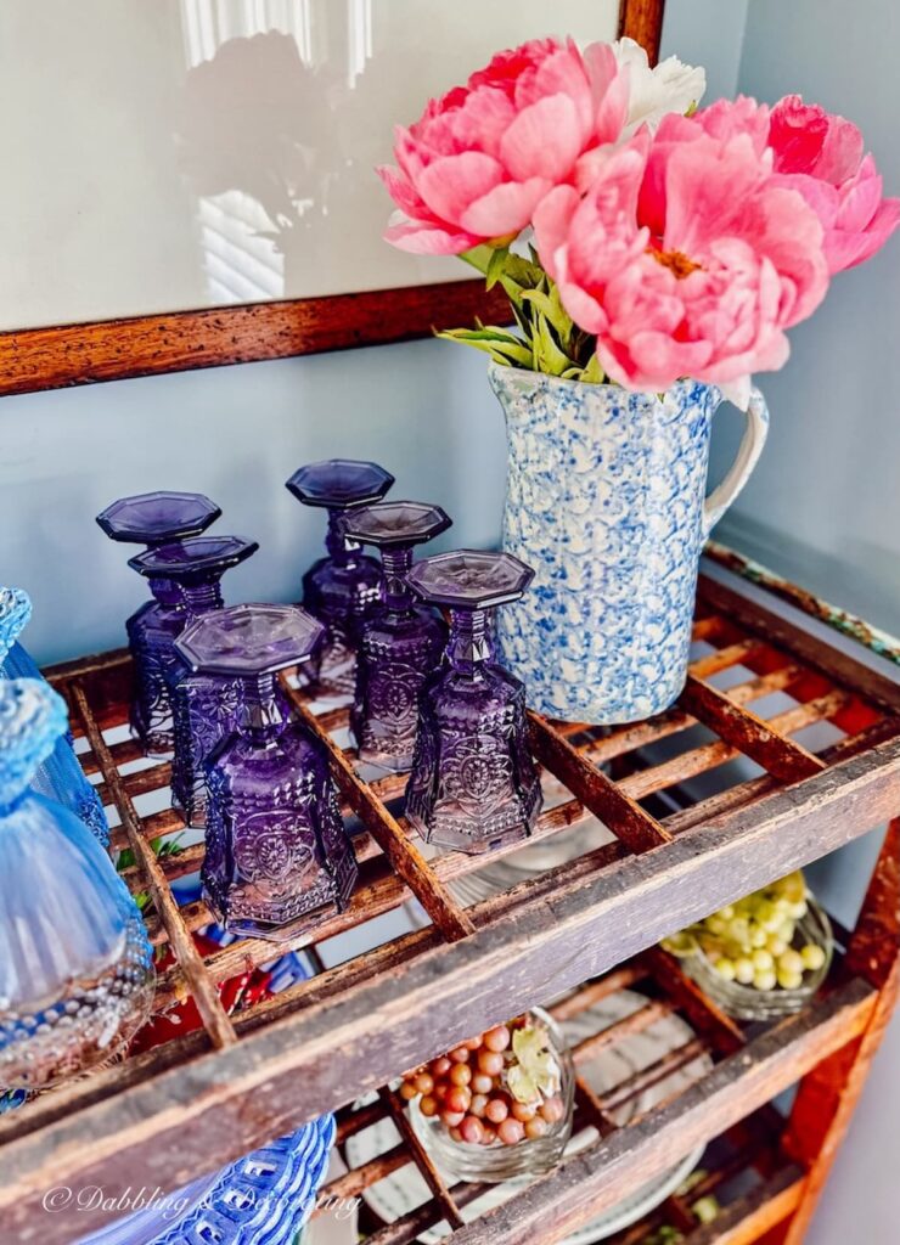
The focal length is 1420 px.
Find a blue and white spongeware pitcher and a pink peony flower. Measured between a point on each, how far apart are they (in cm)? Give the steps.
Blue and white spongeware pitcher: pixel (611, 535), depth: about 89.6 cm
Pink peony flower: pixel (684, 258), depth: about 76.1 cm
Gap in the image plane: about 14.3 cm
Depth gap = 89.6 - 76.1 = 13.5 cm
Total distance = sqrt(gap in the image plane^2 + depth gap^2) = sqrt(14.3^2 + 13.5^2) = 19.7 cm
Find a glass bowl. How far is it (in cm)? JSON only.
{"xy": [500, 1153], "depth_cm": 104.6}
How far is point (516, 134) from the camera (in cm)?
75.1
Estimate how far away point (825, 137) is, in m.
0.829
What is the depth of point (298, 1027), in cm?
73.6
